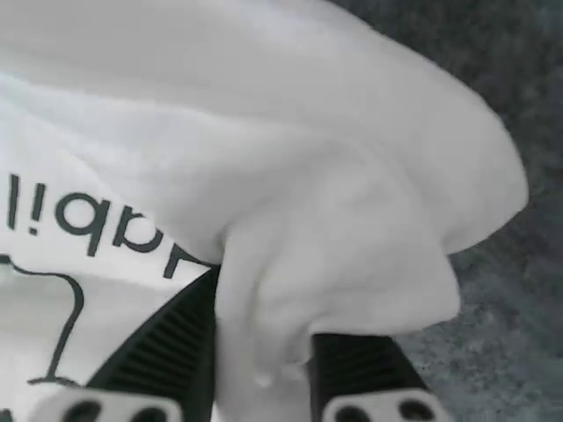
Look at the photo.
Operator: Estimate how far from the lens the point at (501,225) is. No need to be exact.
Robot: approximately 5 in
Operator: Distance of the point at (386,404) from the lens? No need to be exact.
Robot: approximately 4 in
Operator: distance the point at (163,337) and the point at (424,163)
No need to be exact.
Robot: approximately 4 in
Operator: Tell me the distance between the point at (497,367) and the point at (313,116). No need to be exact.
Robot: approximately 4 in
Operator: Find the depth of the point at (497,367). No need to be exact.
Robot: approximately 5 in
